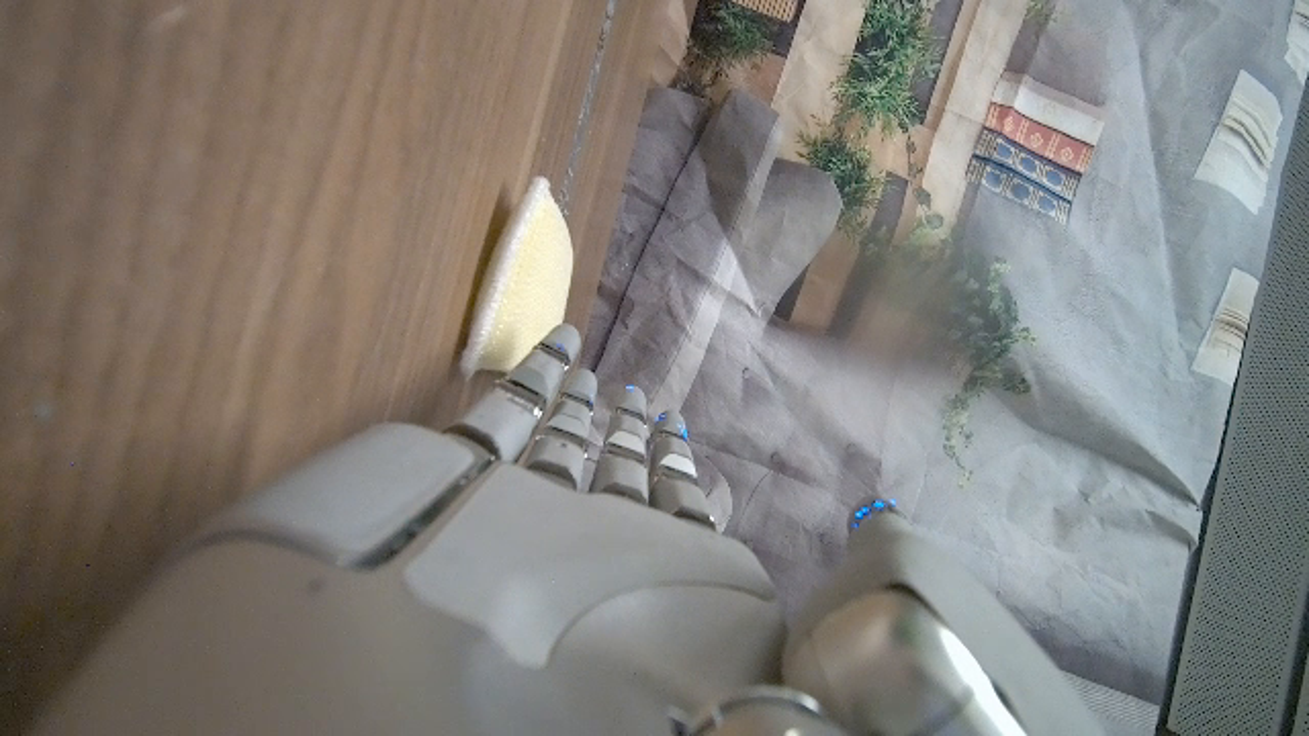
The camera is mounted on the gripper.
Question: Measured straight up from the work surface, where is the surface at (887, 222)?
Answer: 0.312 m

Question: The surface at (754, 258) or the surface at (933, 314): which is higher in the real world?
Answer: The surface at (933, 314)

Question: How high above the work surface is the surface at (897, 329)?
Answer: 0.366 m

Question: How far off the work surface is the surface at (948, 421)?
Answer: 0.469 m

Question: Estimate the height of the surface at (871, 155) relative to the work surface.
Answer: 0.276 m

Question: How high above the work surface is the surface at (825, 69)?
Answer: 0.198 m

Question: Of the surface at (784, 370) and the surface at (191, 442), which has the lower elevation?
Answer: The surface at (191, 442)

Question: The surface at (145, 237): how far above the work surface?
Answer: 0.000 m

